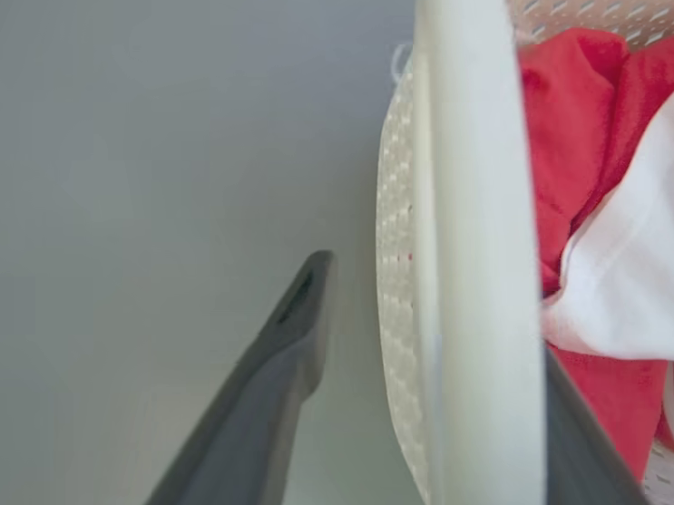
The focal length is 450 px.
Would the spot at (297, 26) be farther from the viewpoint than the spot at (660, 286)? Yes
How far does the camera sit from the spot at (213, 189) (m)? 0.185 meters
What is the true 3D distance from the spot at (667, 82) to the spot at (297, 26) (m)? 0.143 meters
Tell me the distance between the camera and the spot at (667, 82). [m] 0.141 meters
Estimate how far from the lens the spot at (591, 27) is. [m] 0.145 meters
